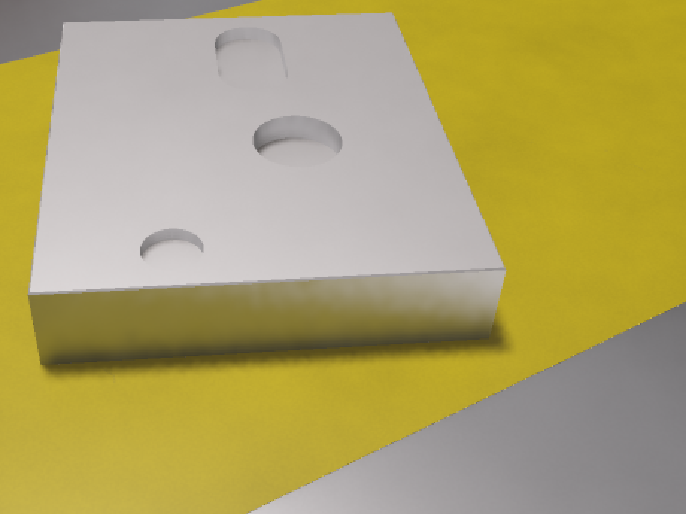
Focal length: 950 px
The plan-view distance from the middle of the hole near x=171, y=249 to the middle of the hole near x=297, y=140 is 0.064m.
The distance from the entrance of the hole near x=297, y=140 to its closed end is 0.009m.
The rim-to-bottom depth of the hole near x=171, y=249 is 0.004m.
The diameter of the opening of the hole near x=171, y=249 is 0.017m.
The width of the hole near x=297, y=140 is 0.028m.
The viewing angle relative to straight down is 48°.
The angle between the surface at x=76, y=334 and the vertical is 0°.
